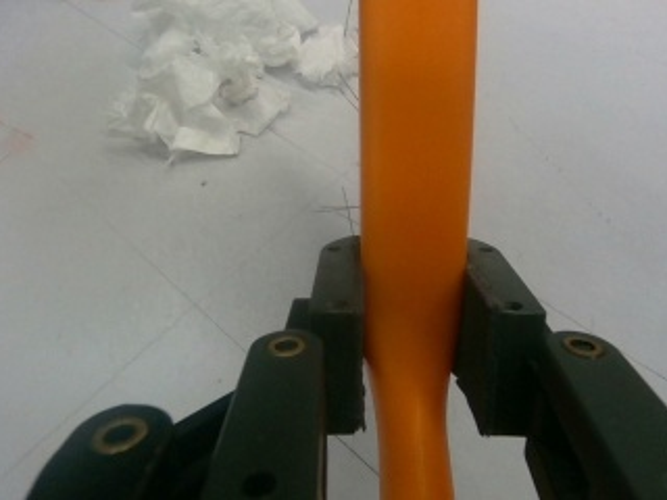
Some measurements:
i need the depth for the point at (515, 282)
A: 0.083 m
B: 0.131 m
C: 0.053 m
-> A
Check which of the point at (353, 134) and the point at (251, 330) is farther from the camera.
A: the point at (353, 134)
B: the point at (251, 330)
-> A
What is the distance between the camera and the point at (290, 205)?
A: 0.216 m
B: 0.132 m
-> A
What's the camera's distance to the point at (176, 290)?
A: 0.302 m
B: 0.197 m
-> B
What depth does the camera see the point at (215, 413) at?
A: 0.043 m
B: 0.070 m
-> B
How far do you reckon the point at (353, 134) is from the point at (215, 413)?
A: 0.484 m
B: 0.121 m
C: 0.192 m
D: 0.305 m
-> C
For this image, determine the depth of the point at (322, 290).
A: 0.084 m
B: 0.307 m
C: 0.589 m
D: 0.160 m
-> A
